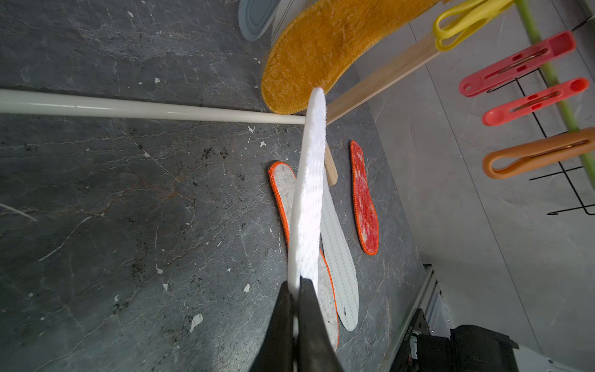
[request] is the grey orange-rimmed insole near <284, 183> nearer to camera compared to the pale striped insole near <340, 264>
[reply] yes
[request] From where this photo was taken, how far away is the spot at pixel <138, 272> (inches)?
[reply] approximately 6.3 in
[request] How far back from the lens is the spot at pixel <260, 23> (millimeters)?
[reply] approximately 284 mm
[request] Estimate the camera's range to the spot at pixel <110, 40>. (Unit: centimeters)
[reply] approximately 19.2 cm
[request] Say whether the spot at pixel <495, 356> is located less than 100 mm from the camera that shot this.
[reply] no
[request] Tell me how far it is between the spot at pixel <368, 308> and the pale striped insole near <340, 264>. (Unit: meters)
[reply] approximately 0.098 m
